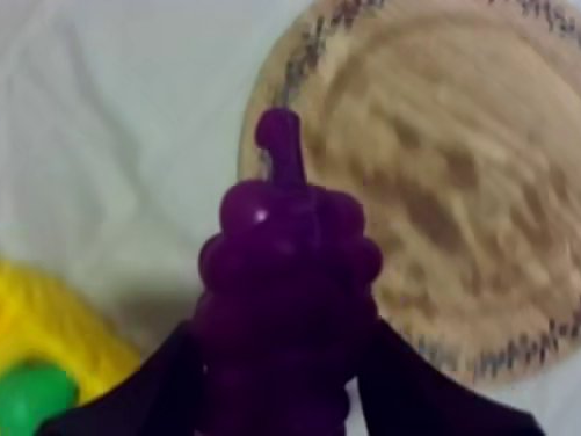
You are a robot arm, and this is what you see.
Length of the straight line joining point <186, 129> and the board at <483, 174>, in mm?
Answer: ~222 mm.
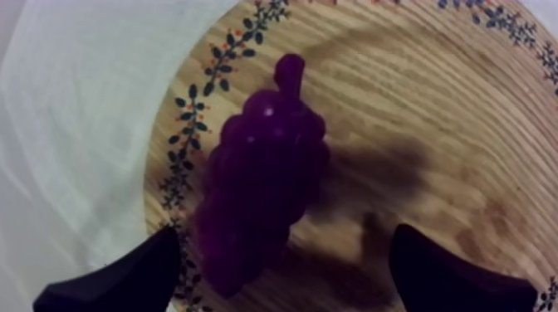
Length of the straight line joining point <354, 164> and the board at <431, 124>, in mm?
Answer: ~53 mm.
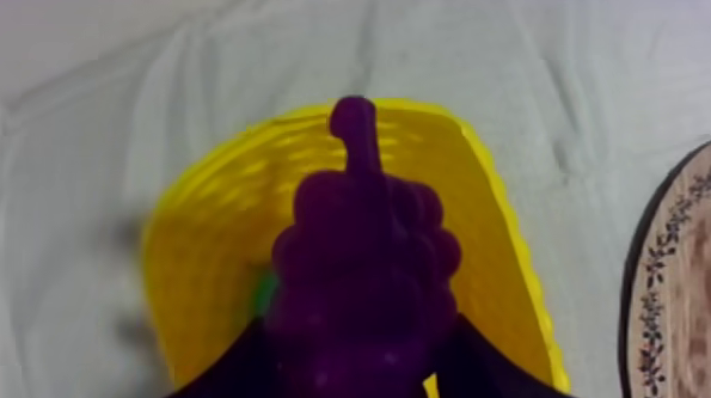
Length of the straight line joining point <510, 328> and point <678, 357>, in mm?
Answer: ~187 mm.
